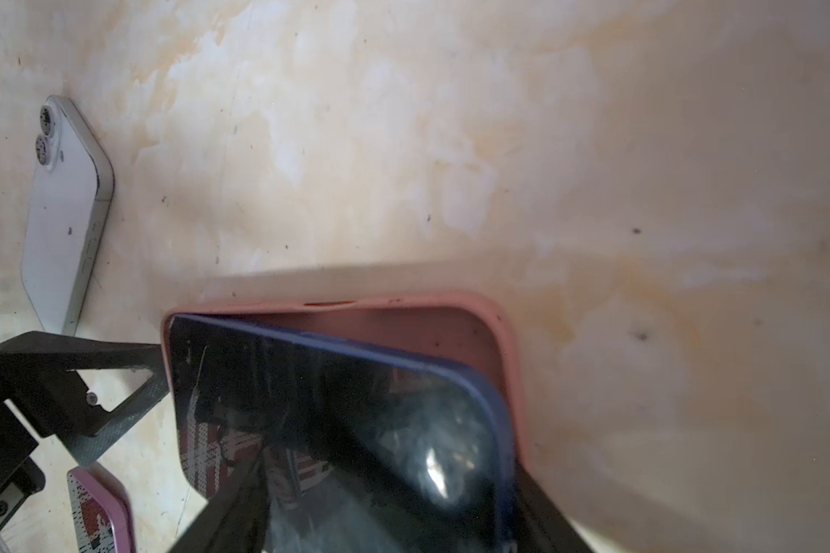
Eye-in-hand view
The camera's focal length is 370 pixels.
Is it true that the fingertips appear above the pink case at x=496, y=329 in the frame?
no

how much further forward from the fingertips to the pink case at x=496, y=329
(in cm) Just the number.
1.5

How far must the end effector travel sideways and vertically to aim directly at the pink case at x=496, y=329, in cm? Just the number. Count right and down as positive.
[+3.3, -3.1]

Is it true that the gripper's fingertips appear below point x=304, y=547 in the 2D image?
no

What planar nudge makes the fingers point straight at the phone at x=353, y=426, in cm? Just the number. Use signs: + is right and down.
[-0.4, -1.3]

